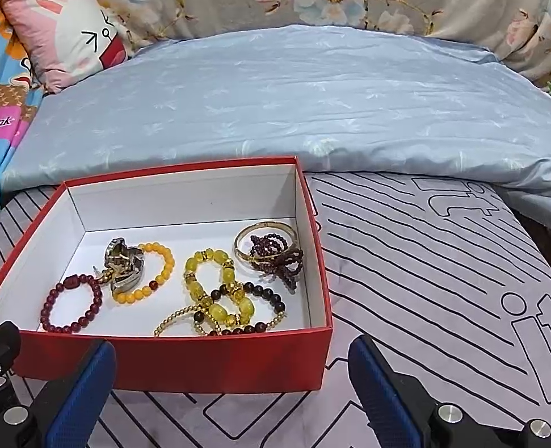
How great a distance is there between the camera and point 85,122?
20.02 inches

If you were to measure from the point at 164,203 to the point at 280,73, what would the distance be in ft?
1.484

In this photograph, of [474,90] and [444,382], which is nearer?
[444,382]

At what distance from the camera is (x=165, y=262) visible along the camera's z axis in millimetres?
289

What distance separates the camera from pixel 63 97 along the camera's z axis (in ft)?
2.245

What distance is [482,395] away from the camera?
184 mm

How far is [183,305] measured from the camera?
0.256 meters

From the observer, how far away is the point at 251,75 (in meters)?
0.656

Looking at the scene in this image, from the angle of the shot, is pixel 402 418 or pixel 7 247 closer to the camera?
pixel 402 418

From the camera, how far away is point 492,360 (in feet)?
0.665

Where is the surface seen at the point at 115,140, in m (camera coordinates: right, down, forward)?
(-0.215, -0.118, 0.436)

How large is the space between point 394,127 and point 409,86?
238mm

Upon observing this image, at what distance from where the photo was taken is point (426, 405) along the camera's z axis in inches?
2.96

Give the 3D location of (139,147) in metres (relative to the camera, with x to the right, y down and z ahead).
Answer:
(-0.167, -0.098, 0.410)

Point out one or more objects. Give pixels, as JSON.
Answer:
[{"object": "yellow bead bracelet", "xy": [215, 288]}]

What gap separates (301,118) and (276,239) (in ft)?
0.708

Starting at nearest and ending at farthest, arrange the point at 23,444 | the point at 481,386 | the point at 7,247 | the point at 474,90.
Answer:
the point at 23,444 < the point at 481,386 < the point at 7,247 < the point at 474,90

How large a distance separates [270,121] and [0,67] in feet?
2.229
